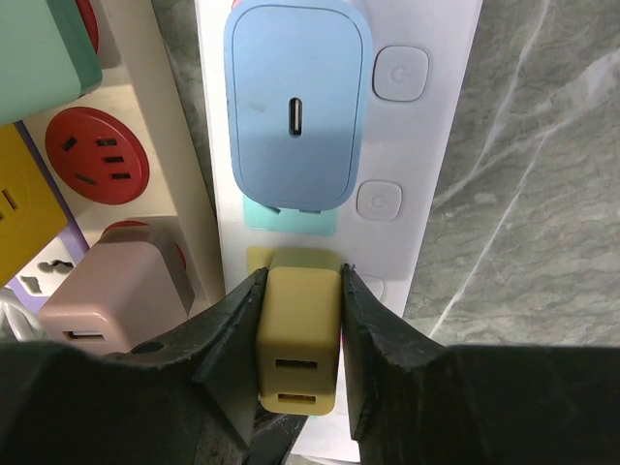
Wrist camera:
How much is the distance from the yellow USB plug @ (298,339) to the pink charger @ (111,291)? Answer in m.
About 0.058 m
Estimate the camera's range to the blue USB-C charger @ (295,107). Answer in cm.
About 10.0 cm
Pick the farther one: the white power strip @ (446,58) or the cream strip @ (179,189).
The cream strip
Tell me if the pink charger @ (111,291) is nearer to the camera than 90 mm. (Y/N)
N
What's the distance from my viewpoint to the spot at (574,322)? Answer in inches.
About 7.6 in
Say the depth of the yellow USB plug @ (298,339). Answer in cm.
About 11.4 cm
